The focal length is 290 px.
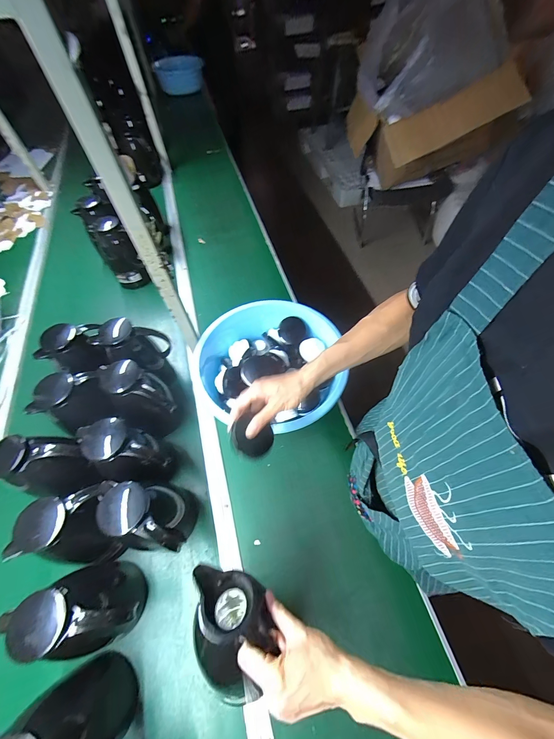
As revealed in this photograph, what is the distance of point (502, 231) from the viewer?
8.03 inches

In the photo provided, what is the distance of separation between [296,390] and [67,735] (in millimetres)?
580

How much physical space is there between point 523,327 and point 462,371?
2.41 inches

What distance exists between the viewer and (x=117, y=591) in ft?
1.715

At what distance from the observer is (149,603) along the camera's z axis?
58.6 cm

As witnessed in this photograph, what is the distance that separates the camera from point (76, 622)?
1.354 feet

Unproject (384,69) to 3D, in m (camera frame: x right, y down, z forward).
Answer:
(0.642, -1.801, 1.729)

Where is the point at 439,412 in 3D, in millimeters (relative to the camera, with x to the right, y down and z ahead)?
(155, 41, 276)

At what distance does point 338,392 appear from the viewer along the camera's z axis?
624mm

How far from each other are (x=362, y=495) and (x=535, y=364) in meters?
0.406

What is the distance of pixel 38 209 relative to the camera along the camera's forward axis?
54.14 inches

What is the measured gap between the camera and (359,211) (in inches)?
92.59

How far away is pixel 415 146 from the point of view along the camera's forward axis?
4.691 feet

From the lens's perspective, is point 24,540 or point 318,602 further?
point 318,602

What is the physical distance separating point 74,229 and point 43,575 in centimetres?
100.6

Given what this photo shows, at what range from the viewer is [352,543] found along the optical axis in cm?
61.3

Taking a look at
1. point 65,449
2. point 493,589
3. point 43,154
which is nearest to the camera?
point 493,589

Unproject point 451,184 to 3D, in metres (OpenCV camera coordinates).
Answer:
(1.180, -1.251, 1.947)

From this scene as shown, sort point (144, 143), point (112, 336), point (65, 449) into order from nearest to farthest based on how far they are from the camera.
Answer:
point (65, 449) < point (112, 336) < point (144, 143)

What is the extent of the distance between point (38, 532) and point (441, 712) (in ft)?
1.885

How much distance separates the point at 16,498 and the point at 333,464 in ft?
2.295

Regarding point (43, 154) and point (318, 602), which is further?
point (43, 154)

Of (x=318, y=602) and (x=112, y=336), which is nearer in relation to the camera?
(x=318, y=602)
